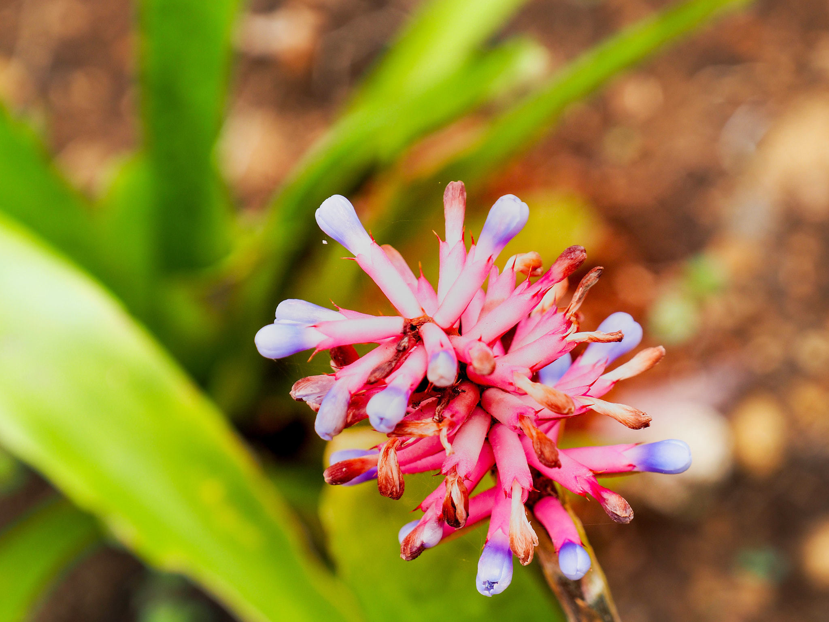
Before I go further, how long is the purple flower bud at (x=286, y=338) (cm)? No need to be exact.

~1 cm

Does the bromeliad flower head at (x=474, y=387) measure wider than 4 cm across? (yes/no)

yes

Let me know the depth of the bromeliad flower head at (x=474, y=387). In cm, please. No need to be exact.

~13 cm

